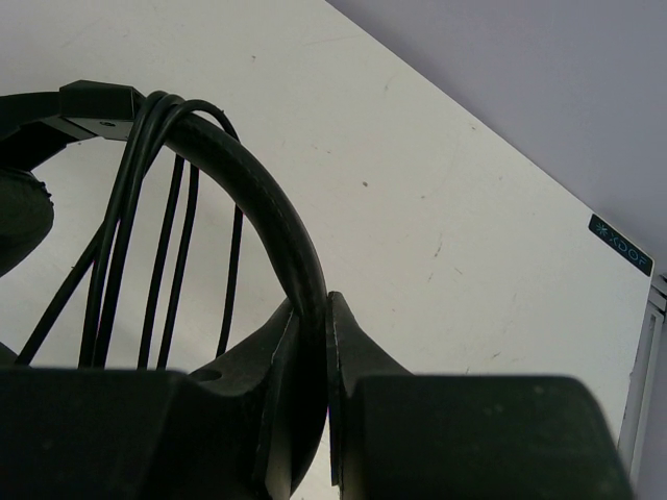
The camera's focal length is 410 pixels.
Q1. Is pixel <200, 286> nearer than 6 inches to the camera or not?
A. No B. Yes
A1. A.

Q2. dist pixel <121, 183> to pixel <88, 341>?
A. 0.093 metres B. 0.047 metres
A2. B.

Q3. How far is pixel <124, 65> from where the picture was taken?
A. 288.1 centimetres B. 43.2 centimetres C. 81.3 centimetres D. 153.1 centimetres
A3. B.

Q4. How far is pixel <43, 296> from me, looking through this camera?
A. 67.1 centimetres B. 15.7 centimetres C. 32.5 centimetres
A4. C.

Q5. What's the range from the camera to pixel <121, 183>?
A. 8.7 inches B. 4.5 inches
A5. B.

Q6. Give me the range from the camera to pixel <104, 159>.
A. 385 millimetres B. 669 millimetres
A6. A.

